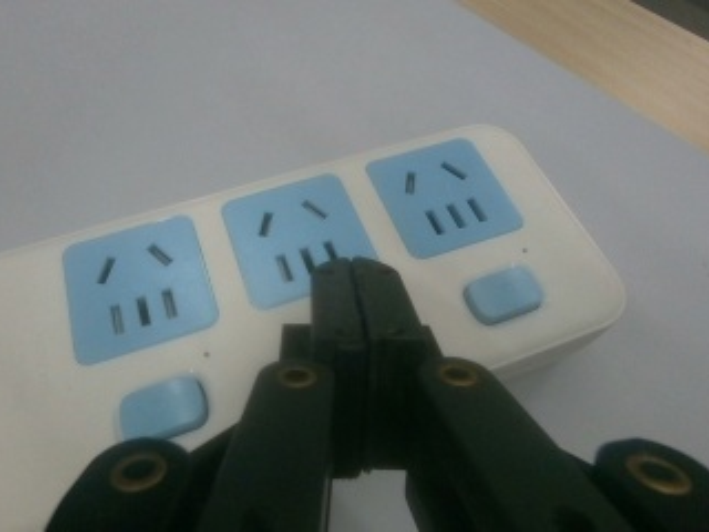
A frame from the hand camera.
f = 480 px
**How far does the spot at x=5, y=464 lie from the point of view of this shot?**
Approximately 90 mm

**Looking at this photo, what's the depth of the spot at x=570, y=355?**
Approximately 152 mm

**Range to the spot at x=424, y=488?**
Approximately 72 mm

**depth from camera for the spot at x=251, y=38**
Approximately 207 mm

